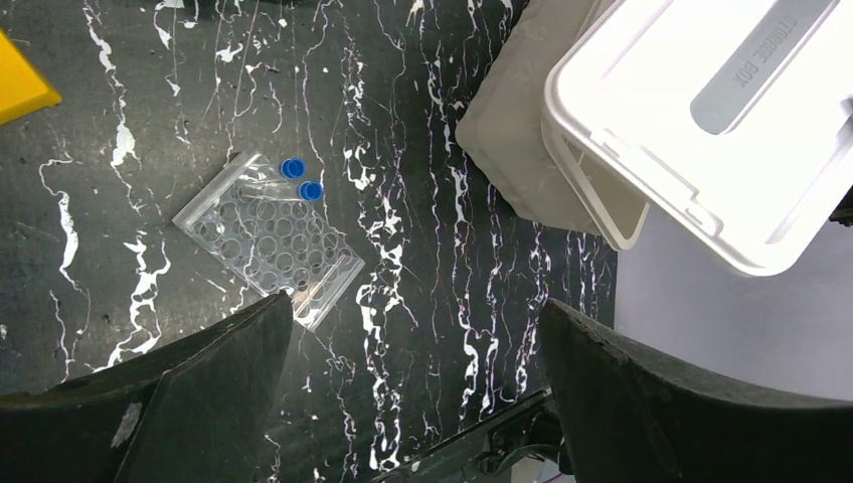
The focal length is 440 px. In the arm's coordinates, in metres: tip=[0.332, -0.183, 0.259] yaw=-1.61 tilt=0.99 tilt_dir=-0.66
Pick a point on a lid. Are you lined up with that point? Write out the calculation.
Lid: pixel (700, 86)
Spot straight below the gripper: (209, 238)
Offset right in the picture ≈ 0.273 m
Offset up in the picture ≈ 0.111 m
Picture right, in the arm's axes = (cos(yaw), sin(yaw)) = (cos(-1.61), sin(-1.61)) = (-0.039, -0.999)
Picture up, in the arm's axes = (-sin(yaw), cos(yaw)) = (0.999, -0.039)
Move = offset right × picture right + offset up × picture up = 0.273 × (-0.039, -0.999) + 0.111 × (0.999, -0.039) = (0.100, -0.277) m
Target = tip + move = (0.332, -0.183) + (0.100, -0.277) = (0.432, -0.460) m
Distance to move = √(0.100² + (-0.277)²) = 0.294 m
Lined up (within 0.02 m)? 0.294 ≥ 0.02, so no
